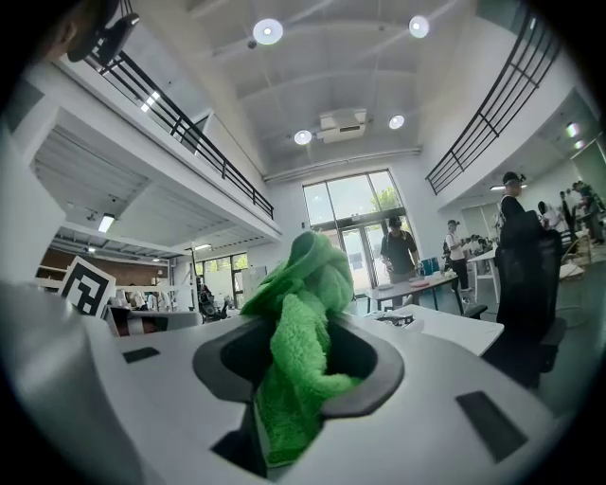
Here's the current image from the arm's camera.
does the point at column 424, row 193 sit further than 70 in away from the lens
Yes.
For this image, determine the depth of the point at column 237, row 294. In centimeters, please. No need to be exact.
491 cm.
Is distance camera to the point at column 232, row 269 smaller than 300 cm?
No.
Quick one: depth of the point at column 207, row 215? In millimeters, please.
2762 mm.
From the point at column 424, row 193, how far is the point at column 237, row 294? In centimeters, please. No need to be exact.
772 cm.
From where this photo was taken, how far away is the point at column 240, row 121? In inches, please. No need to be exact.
124 in.
